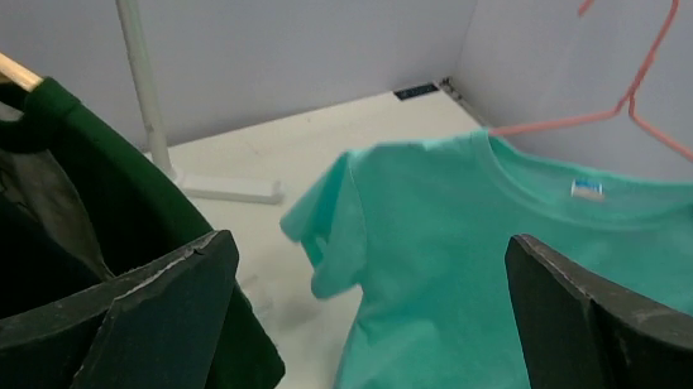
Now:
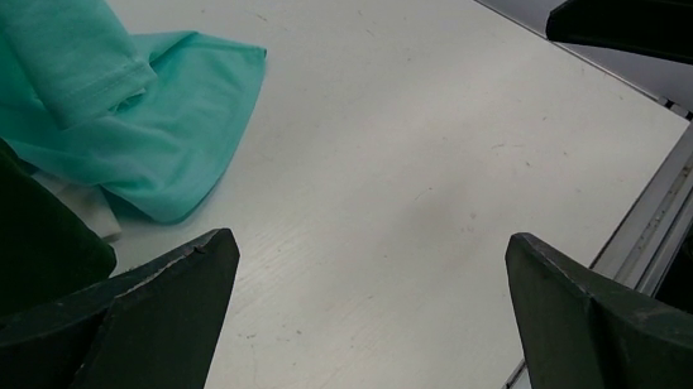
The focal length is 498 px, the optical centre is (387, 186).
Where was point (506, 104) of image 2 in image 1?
hidden
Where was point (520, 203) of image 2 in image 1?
hidden
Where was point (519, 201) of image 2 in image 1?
hidden
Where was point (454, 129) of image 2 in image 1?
hidden
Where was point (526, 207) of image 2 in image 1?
hidden
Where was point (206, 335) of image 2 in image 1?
on the gripper
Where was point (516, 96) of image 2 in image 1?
hidden
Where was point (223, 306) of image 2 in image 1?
on the gripper
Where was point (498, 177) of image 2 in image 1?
hidden
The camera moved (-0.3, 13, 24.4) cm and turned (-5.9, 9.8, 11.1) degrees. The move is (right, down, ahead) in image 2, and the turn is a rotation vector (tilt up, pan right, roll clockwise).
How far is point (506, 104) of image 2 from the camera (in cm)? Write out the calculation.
Same point in image 1: hidden, so can't triangulate
Depth by eye ≈ 57.7 cm
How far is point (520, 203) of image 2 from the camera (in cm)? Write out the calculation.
Same point in image 1: hidden, so can't triangulate
Depth by eye ≈ 47.9 cm
